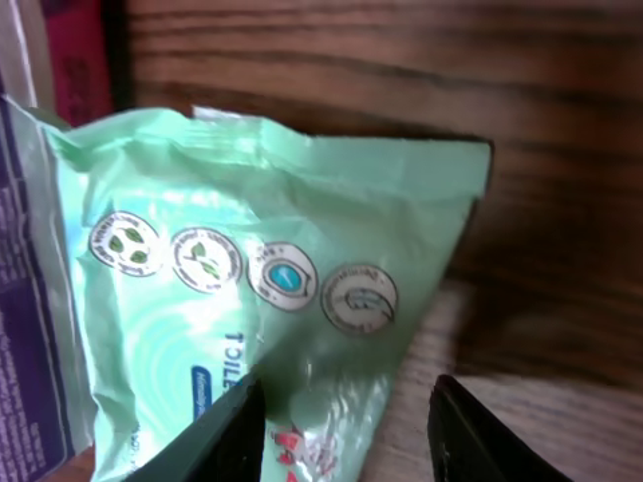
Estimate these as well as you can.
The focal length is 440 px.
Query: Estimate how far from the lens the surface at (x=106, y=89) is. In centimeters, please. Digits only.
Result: 10.1
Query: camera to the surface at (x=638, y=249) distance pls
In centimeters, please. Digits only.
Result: 7.6
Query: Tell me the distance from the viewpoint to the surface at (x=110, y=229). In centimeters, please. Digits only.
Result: 8.7
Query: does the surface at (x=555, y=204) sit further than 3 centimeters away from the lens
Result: Yes
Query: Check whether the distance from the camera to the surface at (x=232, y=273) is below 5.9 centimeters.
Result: No
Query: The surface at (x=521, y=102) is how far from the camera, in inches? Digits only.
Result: 3.0
